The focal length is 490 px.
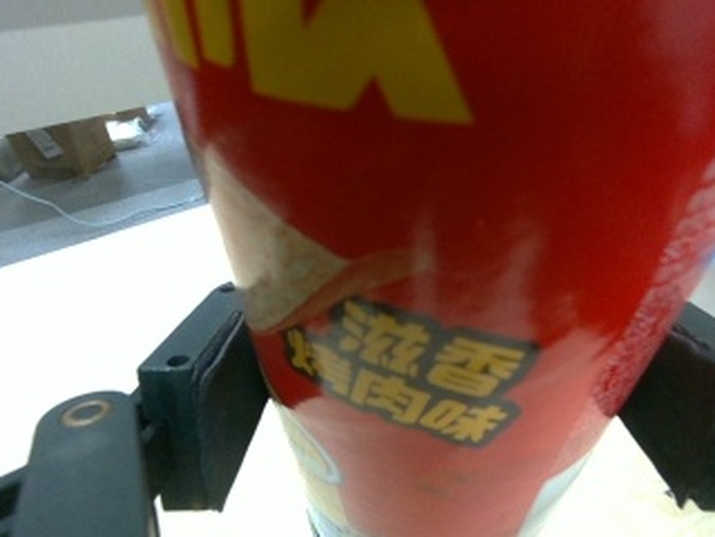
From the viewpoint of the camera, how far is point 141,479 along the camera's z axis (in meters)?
0.056

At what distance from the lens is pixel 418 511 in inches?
2.88

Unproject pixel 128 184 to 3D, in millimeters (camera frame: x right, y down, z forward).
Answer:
(-791, -291, 1745)

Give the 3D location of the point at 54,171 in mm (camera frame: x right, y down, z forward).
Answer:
(-1078, -348, 1814)

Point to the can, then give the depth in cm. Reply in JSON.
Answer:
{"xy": [447, 224], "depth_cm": 4.1}

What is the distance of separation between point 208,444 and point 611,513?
0.204 m

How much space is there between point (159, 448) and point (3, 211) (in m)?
1.935

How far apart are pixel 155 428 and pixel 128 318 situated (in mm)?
264

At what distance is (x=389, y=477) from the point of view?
0.068 metres

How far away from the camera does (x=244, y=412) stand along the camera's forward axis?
0.279ft

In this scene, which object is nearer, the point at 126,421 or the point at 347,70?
the point at 347,70

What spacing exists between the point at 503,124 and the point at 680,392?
6.5cm

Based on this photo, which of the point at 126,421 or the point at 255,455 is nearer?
the point at 126,421

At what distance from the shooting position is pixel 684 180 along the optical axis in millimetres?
39

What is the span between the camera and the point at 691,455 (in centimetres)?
7.2

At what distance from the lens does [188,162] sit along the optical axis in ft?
6.089

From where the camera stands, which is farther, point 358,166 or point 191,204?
point 191,204

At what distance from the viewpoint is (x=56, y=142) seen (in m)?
1.758
